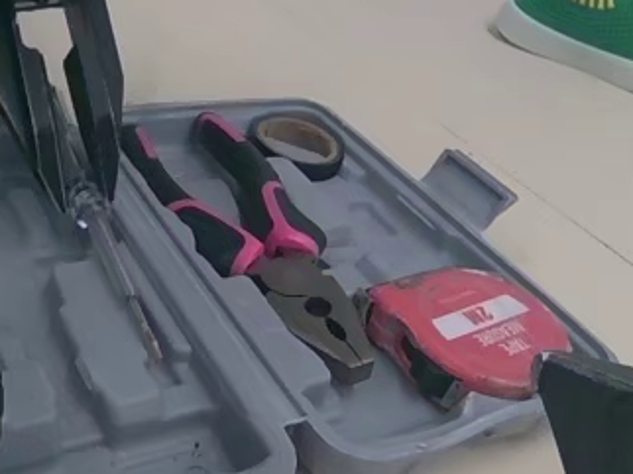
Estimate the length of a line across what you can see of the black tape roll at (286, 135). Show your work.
Physical size ≈ 4.3 cm
Opposite edges: (255, 119), (340, 164)
Size in pixels = √((340 - 255)² + (164 - 119)²) = 96 px
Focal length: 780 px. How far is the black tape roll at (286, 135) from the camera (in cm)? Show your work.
Depth = focal length · physical size / size in pixels = 780 · 4.3 / 96 = 34.9 cm
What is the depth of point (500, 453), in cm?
21.5
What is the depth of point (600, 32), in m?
0.570
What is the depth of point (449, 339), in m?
0.231
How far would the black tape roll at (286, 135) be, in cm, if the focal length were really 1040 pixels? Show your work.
Depth = focal length · physical size / size in pixels = 1040 · 4.3 / 96 = 46.6 cm
